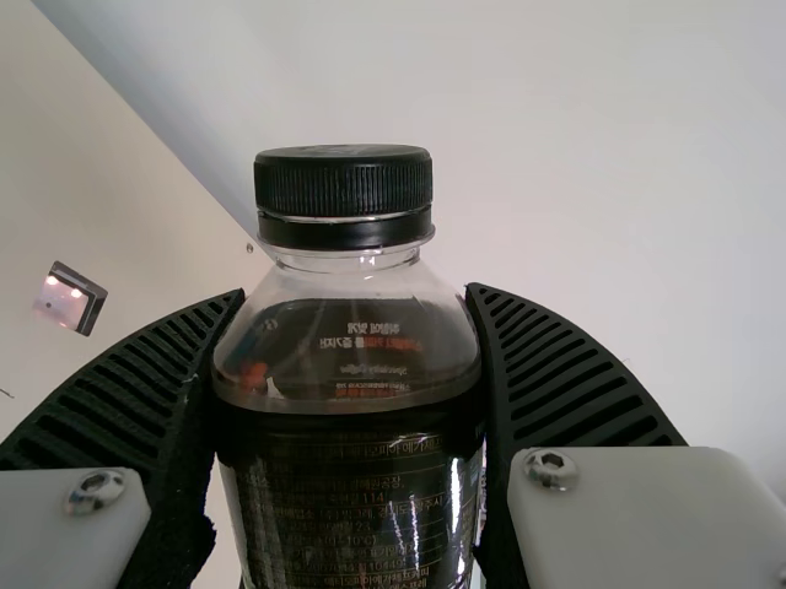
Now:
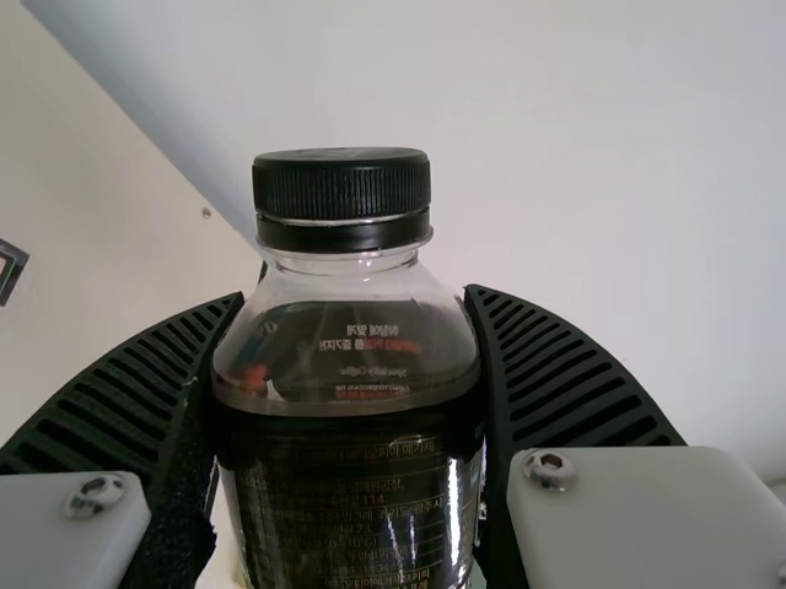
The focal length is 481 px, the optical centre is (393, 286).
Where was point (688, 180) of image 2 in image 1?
[691, 216]
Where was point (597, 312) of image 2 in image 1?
[614, 341]
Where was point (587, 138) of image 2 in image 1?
[593, 181]
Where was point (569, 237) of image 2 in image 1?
[581, 271]
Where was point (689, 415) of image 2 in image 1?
[715, 442]
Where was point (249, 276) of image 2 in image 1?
hidden
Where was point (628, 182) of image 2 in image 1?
[634, 219]
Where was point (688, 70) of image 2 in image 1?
[681, 118]
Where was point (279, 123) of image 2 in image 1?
hidden
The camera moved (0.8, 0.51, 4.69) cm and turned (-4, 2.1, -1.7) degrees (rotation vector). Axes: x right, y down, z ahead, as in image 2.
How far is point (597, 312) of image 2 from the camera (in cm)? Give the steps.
Match in image 1: (614, 341)
Lens distortion: small
Without the rotation = (614, 341) rotated by (4, -2.1, 1.7) degrees = (591, 313)
Disparity in x = 591 - 597 = -6 px, too small to triangulate
Depth by eye ≈ 79.8 cm
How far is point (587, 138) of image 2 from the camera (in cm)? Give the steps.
Match in image 1: (593, 181)
Lens distortion: small
Without the rotation = (593, 181) rotated by (4, -2.1, 1.7) degrees = (579, 153)
Disparity in y = 153 - 138 = 15 px
Pixels from centre = 153 - 286 = -133 px
Depth = (focal length * move down - pixels from centre * move ahead) / disparity = (481 * 0.51 - (-133) * 4.69) / 15 = (245.31 - (-623.77)) / 15 = 869.08 / 15 = 57.9 cm
